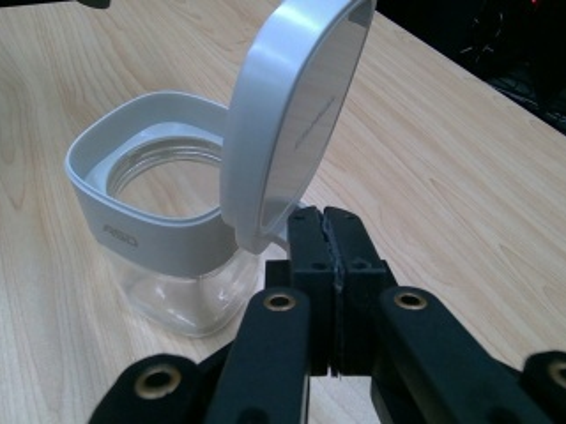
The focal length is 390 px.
which is deeper the surface at <471, 36> or the surface at <43, 343> Answer: surface at <471, 36>
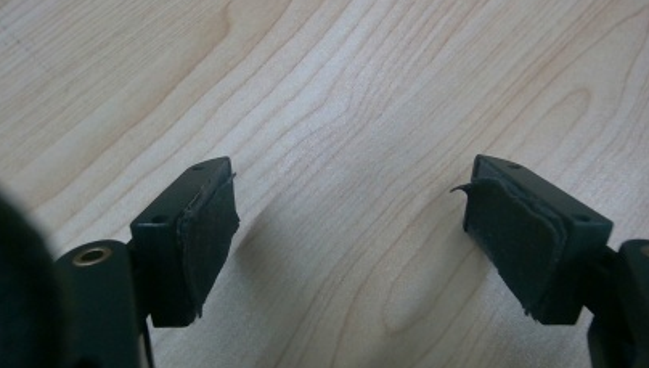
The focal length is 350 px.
which is deeper the surface at <21, 36> or the surface at <450, 267> Answer: surface at <21, 36>
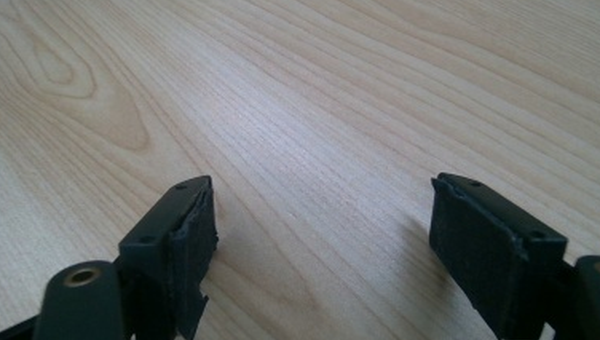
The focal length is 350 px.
which is deeper the surface at <120, 5> or the surface at <286, 270> Answer: surface at <120, 5>
